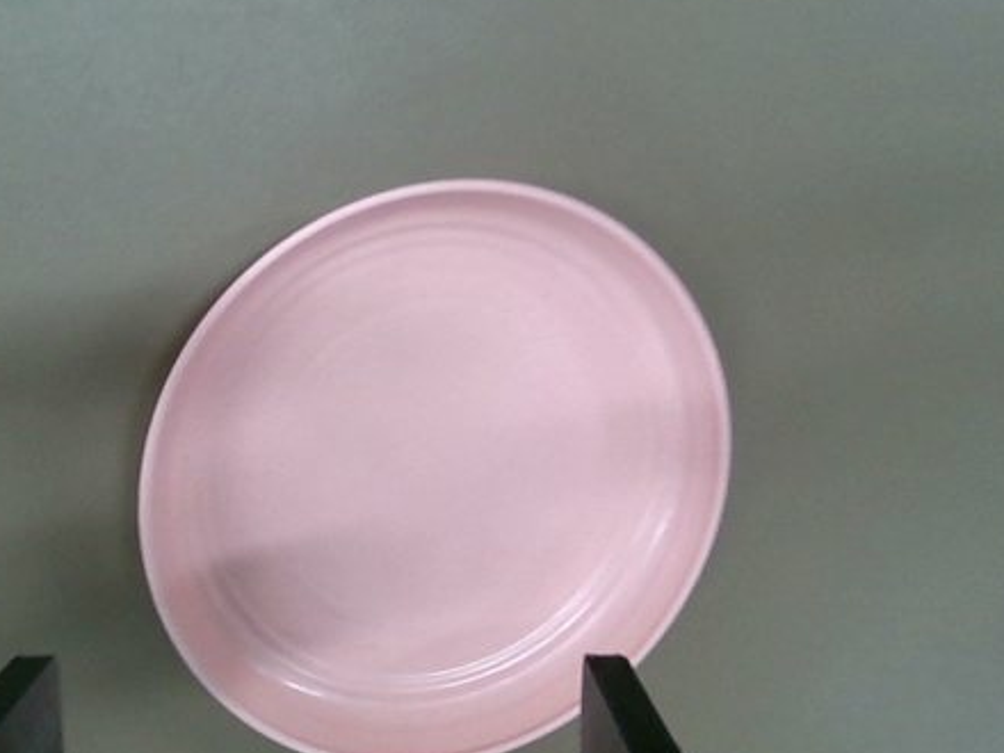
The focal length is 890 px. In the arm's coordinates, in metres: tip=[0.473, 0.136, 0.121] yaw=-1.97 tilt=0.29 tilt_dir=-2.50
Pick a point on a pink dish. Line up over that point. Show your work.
Pink dish: pixel (434, 478)
Going straight down, the gripper lands at: (249, 452)
Offset right in the image ≈ 0.062 m
Offset up in the image ≈ -0.016 m
Image right, in the arm's axes = (cos(yaw), sin(yaw)) = (cos(-1.97), sin(-1.97)) = (-0.389, -0.921)
Image up, in the arm's axes = (-sin(yaw), cos(yaw)) = (0.921, -0.389)
Move = offset right × image right + offset up × image up = 0.062 × (-0.389, -0.921) + (-0.016) × (0.921, -0.389) = (-0.039, -0.051) m
Goal = tip + move = (0.473, 0.136) + (-0.039, -0.051) = (0.434, 0.085) m
Distance to move = √((-0.039)² + (-0.051)²) = 0.064 m
Lined up already (within 0.02 m)? 0.064 ≥ 0.02, so no
